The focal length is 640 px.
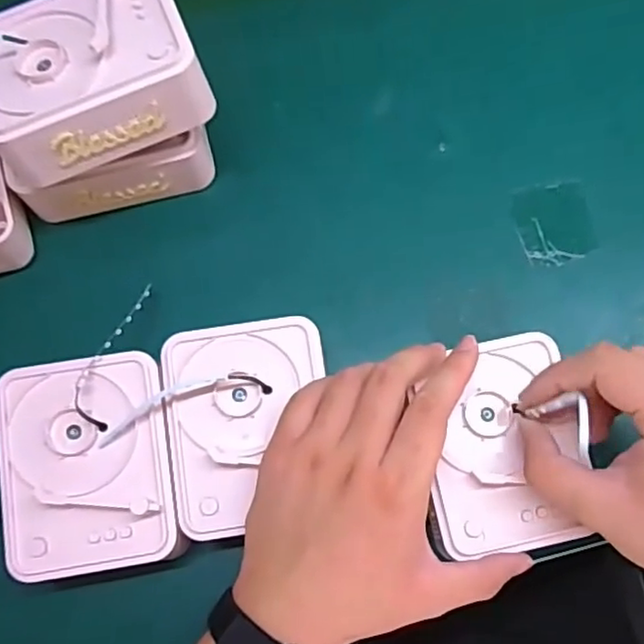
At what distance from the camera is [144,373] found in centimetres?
38.8

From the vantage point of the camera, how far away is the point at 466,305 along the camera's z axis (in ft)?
1.441

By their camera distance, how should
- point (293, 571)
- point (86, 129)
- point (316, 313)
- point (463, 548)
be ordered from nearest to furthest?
point (293, 571) → point (463, 548) → point (86, 129) → point (316, 313)

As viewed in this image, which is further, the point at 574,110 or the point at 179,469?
the point at 574,110

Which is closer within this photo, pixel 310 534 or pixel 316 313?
pixel 310 534

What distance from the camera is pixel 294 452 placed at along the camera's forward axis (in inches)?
13.09

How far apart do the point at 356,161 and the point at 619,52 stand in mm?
202

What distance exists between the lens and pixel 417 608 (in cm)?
31.5

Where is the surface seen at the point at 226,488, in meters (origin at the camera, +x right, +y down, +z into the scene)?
(-0.054, 0.099, 0.362)

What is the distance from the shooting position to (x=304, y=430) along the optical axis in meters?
0.337

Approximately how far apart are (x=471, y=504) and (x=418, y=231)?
0.198 m

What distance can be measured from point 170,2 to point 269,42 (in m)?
0.137

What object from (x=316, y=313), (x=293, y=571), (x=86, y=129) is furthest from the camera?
(x=316, y=313)

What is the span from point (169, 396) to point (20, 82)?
194 millimetres

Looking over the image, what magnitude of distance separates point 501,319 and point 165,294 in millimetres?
225

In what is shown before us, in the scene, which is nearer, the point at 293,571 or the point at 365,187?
the point at 293,571

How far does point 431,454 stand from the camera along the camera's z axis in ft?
1.047

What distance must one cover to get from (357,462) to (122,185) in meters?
0.250

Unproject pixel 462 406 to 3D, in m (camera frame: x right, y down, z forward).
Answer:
(0.085, 0.053, 0.371)

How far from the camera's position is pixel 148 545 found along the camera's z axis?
0.356 m

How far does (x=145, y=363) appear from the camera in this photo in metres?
0.389

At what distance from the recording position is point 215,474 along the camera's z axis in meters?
0.365

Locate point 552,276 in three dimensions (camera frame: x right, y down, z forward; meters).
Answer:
(0.161, -0.028, 0.437)
